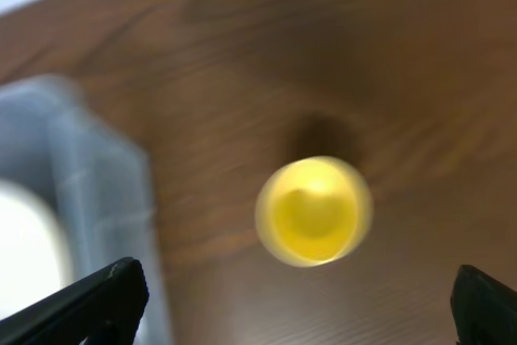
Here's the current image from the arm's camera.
With 10 centimeters more along my pointing direction, would I still be short of the yellow cup at (314, 197)? (yes/no)
Yes.

can u tell if the yellow cup at (314, 197) is left or right of gripper
Right.

